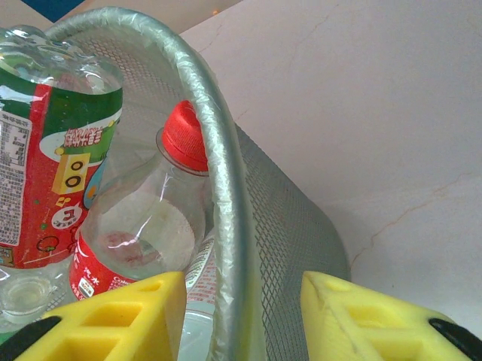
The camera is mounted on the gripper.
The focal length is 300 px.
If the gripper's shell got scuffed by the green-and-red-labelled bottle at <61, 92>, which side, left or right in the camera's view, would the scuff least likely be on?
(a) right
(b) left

(a)

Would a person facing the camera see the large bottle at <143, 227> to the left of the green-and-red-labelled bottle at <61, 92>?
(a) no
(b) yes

(b)

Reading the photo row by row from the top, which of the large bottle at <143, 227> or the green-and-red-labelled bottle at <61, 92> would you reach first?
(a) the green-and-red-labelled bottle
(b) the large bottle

(a)

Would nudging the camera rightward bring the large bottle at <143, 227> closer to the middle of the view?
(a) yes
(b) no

(b)

